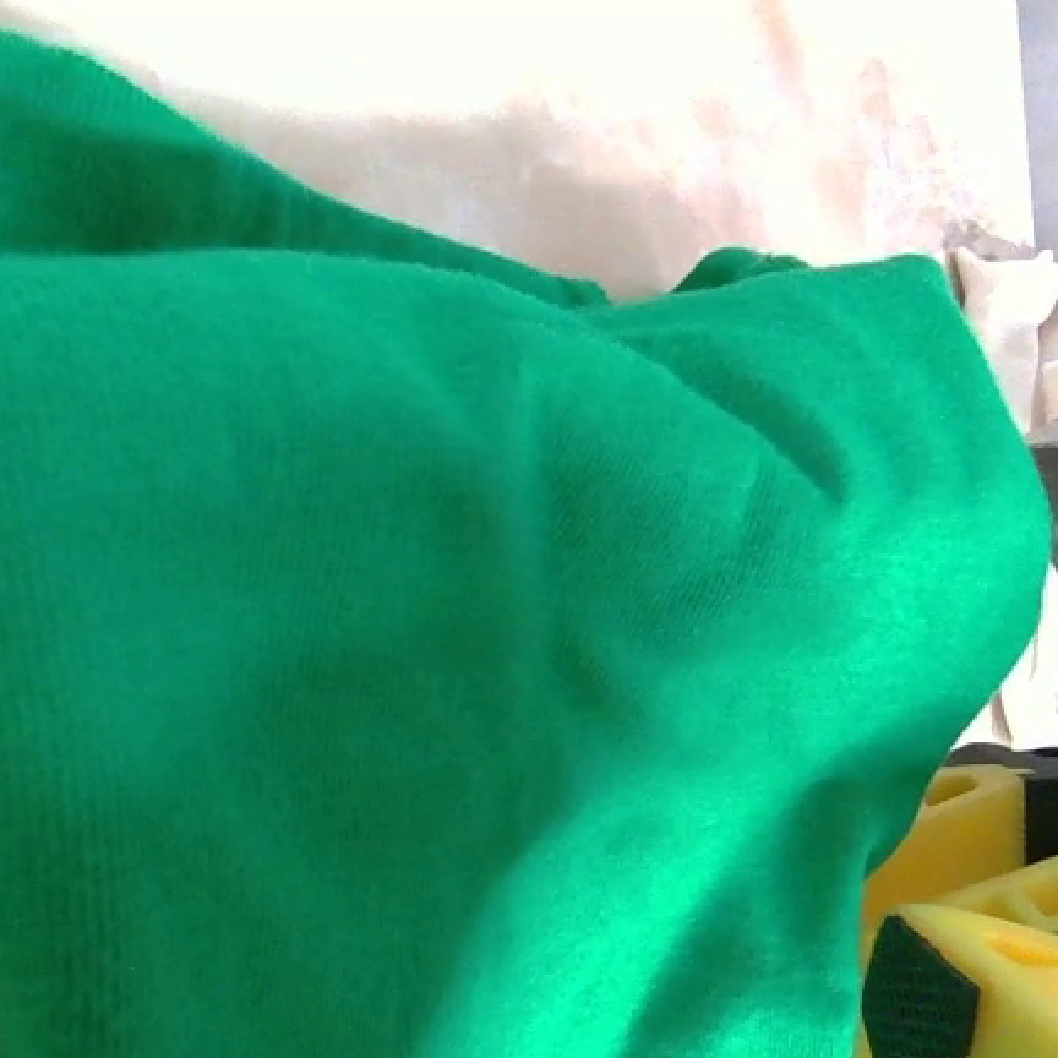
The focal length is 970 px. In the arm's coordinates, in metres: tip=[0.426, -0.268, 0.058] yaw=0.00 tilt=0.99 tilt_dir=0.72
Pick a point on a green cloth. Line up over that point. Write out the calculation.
Green cloth: pixel (393, 672)
Where the gripper would land: (201, 894)
Offset right in the picture ≈ -0.012 m (as if seen from straight overhead; perspective puts the point's pixel right of the landing spot)
Offset up in the picture ≈ 0.026 m
Picture right, in the arm's axes = (cos(yaw), sin(yaw)) = (cos(0.00), sin(0.00)) = (1.000, 0.000)
Picture up, in the arm's axes = (-sin(yaw), cos(yaw)) = (0.000, 1.000)
Move = offset right * picture right + offset up * picture up = -0.012 * (1.000, 0.000) + 0.026 * (0.000, 1.000) = (-0.012, 0.026) m
Goal = tip + move = (0.426, -0.268) + (-0.012, 0.026) = (0.414, -0.242) m
Length of the move = sqrt((-0.012)^2 + 0.026^2) = 0.029 m
Lined up before the move (within 0.02 m)? 0.029 >= 0.02, so no
